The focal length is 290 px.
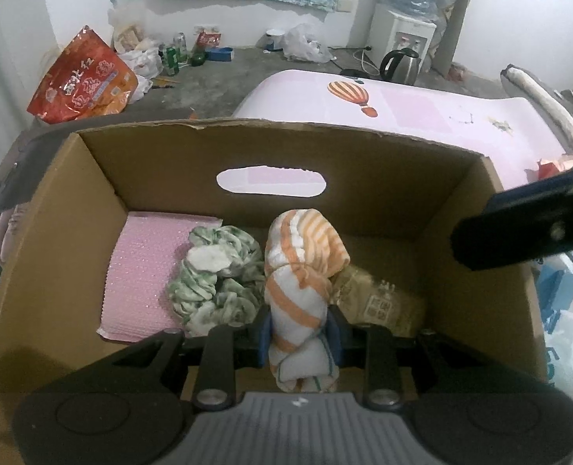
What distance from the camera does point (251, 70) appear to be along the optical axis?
4.147 ft

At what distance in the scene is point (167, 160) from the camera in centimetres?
18.8

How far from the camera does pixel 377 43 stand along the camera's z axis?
4.242 feet

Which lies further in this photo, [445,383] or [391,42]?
[391,42]

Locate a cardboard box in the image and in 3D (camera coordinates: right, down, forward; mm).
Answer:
[53,227], at (-145, -5, 139)

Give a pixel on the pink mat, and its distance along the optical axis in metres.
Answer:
(145,278), 0.197 metres

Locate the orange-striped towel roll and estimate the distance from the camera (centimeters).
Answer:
(301,273), 13.1 centimeters

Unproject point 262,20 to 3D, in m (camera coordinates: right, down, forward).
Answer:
(-0.139, -1.147, 1.280)

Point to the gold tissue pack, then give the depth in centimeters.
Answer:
(378,296), 19.3 centimeters

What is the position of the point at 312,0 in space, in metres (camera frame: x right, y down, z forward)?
(0.123, -1.226, 1.180)

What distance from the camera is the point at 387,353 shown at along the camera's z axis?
3.10 inches

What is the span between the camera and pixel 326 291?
13.1 cm

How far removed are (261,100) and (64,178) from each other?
0.304 metres

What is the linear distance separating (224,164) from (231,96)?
3.643 ft

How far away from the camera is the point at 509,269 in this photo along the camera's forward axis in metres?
0.125

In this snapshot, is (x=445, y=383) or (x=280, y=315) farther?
(x=280, y=315)

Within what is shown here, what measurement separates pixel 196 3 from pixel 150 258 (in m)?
1.576

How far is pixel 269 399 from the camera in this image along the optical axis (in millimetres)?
59

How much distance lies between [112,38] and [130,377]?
1.782 metres

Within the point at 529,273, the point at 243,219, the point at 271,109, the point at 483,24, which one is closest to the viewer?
the point at 529,273

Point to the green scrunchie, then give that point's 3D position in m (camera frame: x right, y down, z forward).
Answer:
(214,280), at (-0.045, 0.029, 0.176)

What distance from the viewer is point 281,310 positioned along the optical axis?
0.412ft
